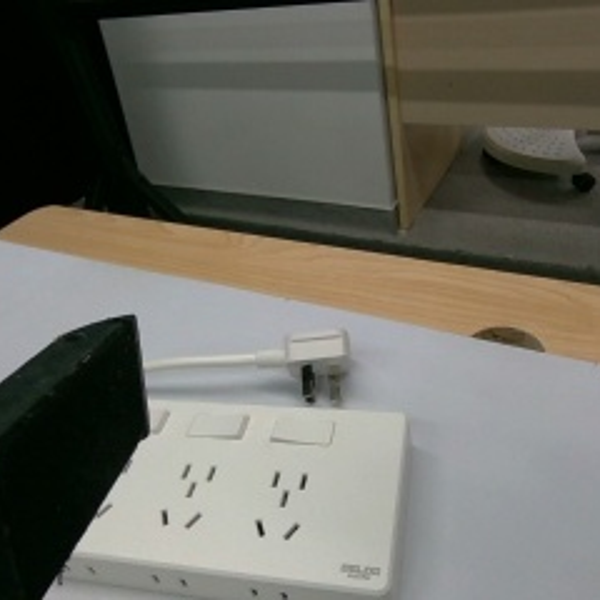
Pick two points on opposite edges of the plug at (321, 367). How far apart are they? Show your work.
Physical size ≈ 3.3 cm
Edge pixels: (288, 367), (348, 367)
Size in the image = 348 − 288 = 60 px
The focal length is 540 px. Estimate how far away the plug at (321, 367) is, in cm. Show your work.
Depth = focal length × physical size / size in the image = 540 × 3.3 / 60 = 29.7 cm
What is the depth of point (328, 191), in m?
1.607
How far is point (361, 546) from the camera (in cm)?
20.9
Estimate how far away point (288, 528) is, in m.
0.219
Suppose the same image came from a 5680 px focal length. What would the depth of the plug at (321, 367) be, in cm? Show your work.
Depth = focal length × physical size / size in the image = 5680 × 3.3 / 60 = 312.4 cm
